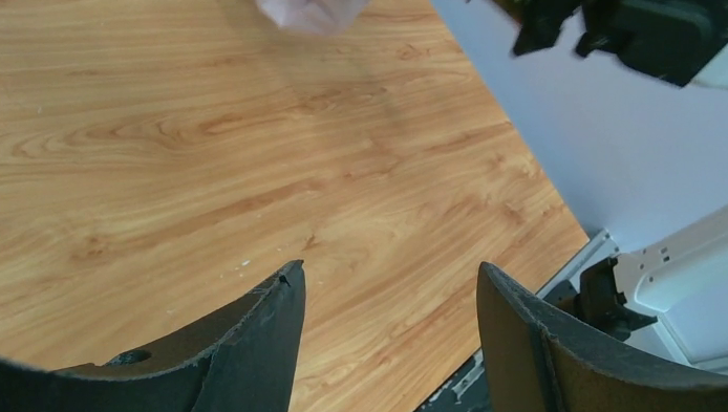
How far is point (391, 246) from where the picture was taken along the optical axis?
0.54m

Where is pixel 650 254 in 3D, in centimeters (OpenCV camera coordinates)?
(31.0, 5.2, 46.5)

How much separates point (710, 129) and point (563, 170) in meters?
0.24

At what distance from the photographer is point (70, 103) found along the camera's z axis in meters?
0.43

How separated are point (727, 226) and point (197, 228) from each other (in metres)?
0.49

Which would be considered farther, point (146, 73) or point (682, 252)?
point (146, 73)

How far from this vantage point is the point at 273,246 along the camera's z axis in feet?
1.52

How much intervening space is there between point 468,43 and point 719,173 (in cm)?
49.6

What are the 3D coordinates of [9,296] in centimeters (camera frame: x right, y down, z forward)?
(-25.3, 6.5, 33.8)

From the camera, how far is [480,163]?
716 mm

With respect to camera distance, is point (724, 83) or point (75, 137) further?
point (75, 137)

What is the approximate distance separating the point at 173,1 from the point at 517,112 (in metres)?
0.62

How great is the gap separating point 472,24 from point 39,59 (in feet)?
2.33

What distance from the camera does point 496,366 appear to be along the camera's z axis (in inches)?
4.52

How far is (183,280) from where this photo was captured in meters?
0.40

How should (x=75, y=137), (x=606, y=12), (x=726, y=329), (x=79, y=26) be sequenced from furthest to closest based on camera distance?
(x=726, y=329)
(x=79, y=26)
(x=75, y=137)
(x=606, y=12)

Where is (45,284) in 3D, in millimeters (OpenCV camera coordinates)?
(-238, 59, 352)

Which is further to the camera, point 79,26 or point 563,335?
point 79,26

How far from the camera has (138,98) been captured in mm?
463

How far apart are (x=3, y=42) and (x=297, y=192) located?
0.29 m

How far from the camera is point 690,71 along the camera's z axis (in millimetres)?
241

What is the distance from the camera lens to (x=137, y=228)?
15.92 inches

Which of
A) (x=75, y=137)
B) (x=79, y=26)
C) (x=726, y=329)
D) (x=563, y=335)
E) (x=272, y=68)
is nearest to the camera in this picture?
(x=563, y=335)
